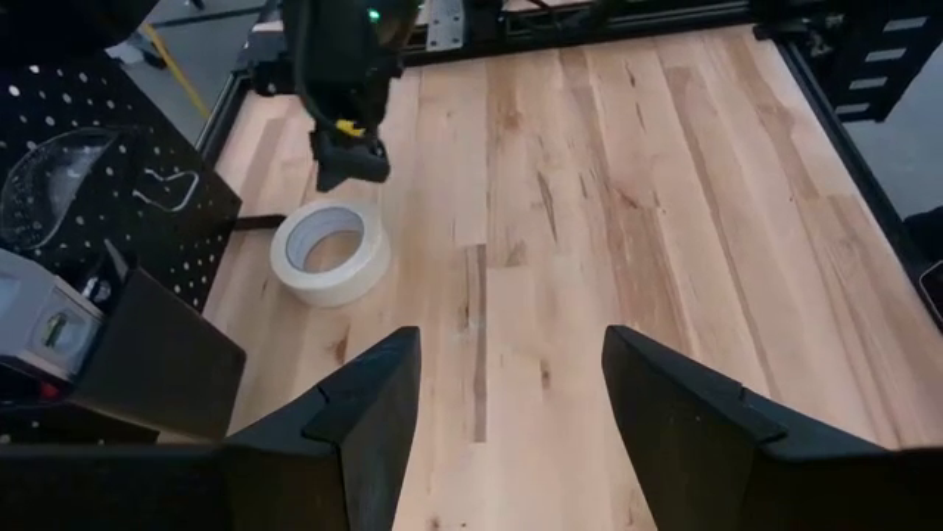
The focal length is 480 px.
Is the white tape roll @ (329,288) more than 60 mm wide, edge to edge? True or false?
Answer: true
